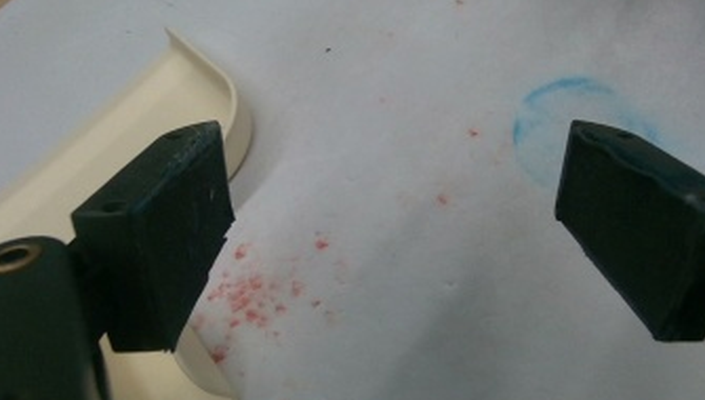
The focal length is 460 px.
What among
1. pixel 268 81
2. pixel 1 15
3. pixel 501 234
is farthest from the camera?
pixel 1 15

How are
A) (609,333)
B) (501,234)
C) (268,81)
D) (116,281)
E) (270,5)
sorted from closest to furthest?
(116,281)
(609,333)
(501,234)
(268,81)
(270,5)

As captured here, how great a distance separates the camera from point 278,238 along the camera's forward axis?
0.562 feet

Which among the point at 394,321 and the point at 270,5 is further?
the point at 270,5

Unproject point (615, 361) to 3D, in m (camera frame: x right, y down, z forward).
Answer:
(0.071, 0.043, 0.121)

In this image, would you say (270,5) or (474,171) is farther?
(270,5)

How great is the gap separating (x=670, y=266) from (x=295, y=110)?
156 millimetres

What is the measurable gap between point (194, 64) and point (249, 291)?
0.121m

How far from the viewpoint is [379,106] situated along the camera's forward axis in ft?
0.609

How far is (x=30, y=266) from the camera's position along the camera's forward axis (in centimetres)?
7.2

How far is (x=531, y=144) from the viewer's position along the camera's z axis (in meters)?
0.158

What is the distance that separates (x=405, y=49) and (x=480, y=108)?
0.048 meters

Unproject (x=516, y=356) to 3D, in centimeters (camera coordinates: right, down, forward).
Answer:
(4.7, 4.4, 12.9)

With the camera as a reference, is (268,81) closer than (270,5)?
Yes

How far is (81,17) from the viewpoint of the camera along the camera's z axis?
0.293 m

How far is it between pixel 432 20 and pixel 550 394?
154 millimetres

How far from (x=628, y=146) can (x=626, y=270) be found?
0.023 metres

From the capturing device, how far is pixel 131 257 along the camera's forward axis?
0.076m

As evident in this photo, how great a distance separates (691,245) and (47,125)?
0.286 m

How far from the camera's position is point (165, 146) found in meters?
0.096

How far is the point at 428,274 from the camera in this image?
0.148m

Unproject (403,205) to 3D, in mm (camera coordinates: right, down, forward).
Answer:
(18, 2, 162)

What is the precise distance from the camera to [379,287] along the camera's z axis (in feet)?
0.496
